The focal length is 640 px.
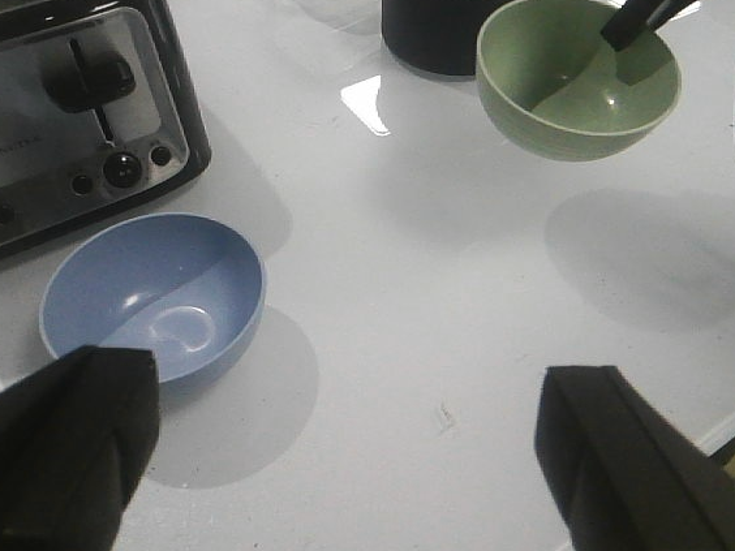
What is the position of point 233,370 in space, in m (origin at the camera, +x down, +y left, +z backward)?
(0.062, 0.088, -0.421)

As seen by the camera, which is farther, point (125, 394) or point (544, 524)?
point (544, 524)

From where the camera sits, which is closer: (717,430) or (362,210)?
(717,430)

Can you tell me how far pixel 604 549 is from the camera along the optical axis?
83 millimetres

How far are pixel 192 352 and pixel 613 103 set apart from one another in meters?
0.345

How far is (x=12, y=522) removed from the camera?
7.0 cm

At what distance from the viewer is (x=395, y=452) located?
1.261 ft

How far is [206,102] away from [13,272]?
0.240 metres

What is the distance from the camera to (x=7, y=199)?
1.450 feet

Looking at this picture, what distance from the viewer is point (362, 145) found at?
0.568 metres

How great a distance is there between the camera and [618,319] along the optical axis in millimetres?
446

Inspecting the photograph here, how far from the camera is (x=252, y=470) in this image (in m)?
0.378

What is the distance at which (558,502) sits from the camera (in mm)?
101

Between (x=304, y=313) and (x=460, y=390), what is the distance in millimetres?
120

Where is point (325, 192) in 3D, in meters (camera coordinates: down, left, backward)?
(-0.069, 0.035, -0.529)

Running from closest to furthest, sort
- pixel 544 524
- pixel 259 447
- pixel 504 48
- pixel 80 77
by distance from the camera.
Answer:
pixel 544 524, pixel 259 447, pixel 80 77, pixel 504 48

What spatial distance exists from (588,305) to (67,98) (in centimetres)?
37.7

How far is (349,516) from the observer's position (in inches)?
14.26

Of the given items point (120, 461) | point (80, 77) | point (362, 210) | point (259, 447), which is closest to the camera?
point (120, 461)

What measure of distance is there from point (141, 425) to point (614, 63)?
0.455 metres

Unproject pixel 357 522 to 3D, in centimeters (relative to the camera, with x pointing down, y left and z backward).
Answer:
(13.7, 0.5, -36.0)

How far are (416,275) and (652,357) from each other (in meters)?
0.166

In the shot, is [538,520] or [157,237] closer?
[538,520]
